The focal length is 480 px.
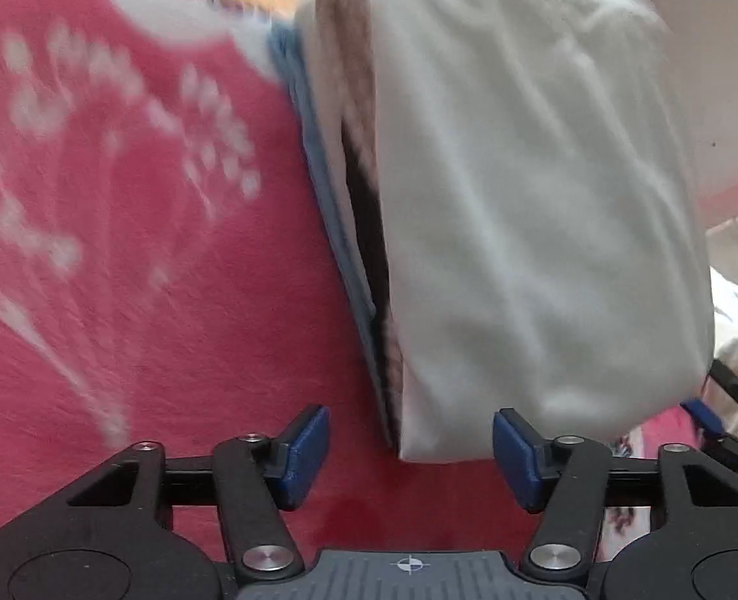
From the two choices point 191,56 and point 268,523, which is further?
point 191,56

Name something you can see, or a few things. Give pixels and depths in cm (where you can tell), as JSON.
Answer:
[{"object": "white garment", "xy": [528, 200]}, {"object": "pink flowered blanket", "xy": [85, 265], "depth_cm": 14.0}]

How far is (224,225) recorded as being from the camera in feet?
0.590

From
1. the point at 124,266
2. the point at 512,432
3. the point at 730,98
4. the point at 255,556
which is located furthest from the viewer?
the point at 730,98

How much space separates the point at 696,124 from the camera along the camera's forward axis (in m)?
1.399

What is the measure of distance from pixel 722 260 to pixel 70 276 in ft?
5.687

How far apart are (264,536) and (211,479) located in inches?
1.16

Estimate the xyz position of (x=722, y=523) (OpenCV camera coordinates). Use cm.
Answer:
(5.4, 3.5, 5.5)

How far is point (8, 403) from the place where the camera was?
0.112 metres

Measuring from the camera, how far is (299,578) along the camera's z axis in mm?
58

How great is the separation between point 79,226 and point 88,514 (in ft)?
0.351

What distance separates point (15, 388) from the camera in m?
0.115

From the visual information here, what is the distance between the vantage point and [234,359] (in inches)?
6.67

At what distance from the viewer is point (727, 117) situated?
1308mm

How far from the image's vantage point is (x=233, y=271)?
178 millimetres

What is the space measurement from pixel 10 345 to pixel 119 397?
40 mm

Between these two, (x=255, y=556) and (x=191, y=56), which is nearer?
(x=255, y=556)

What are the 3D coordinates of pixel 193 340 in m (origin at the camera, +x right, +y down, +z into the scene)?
(-0.061, 0.014, 0.161)
